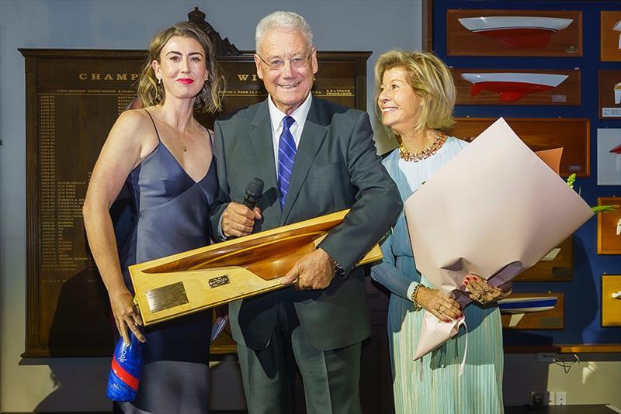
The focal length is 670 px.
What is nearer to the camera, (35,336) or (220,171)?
(220,171)

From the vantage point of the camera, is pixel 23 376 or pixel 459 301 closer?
pixel 459 301

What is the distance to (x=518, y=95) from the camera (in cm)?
425

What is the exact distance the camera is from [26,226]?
423 centimetres

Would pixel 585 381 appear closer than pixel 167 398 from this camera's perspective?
No

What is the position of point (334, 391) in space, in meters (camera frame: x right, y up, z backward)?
(0.07, -0.51, -1.84)

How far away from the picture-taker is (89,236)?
206 cm

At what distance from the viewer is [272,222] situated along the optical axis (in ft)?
6.14

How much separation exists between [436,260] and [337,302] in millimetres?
315

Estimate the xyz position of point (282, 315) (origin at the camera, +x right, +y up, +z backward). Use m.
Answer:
(-0.08, -0.30, -1.87)

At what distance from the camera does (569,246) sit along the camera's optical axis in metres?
4.29

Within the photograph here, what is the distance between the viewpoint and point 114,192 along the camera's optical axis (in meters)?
2.08

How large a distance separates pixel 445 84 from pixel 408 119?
0.56 ft

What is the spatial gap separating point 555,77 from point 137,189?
3.09m

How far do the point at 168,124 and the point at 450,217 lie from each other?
97 cm

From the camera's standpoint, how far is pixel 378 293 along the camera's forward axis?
384 cm

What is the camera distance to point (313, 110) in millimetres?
1953

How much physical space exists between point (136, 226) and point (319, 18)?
2690 millimetres

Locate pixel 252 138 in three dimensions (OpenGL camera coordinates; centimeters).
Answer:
(-17, 20, -193)

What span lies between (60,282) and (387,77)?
2.87 meters

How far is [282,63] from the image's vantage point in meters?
1.91
